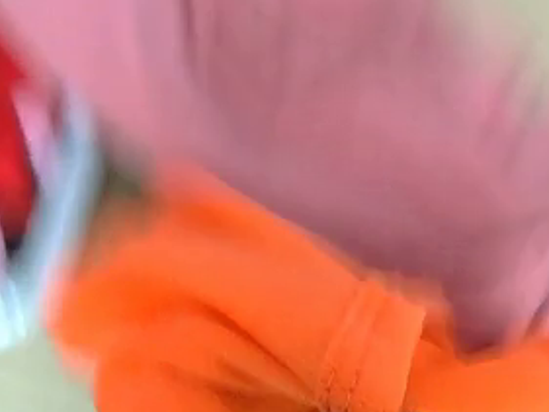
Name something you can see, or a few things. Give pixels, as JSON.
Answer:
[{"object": "dusty pink shirt", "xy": [354, 102]}]

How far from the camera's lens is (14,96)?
408mm

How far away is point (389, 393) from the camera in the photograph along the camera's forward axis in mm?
128

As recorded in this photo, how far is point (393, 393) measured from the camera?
0.129 meters

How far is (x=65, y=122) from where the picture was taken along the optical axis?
1.327 ft
